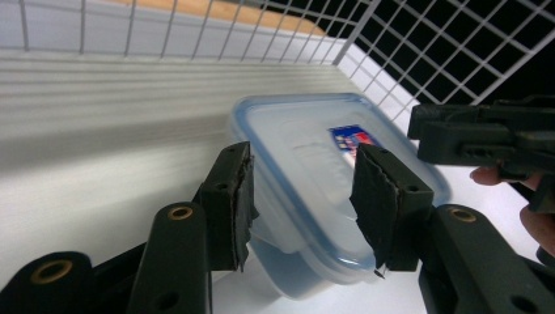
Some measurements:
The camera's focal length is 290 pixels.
Q1. What's the camera's distance to the point at (88,100)?
A1. Depth: 0.16 meters.

Q2. Guess how far the point at (207,130) is from the lens.
A2. The depth is 0.18 meters.

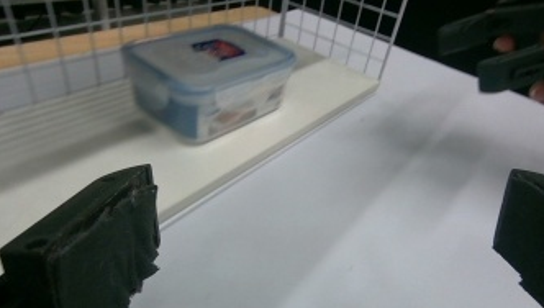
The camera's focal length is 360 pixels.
Q3. What's the camera's distance to the point at (420,58)?
A3. Depth: 0.56 meters.

Q4. Guess how far the point at (136,67) is from the lens.
A4. The depth is 0.26 meters.

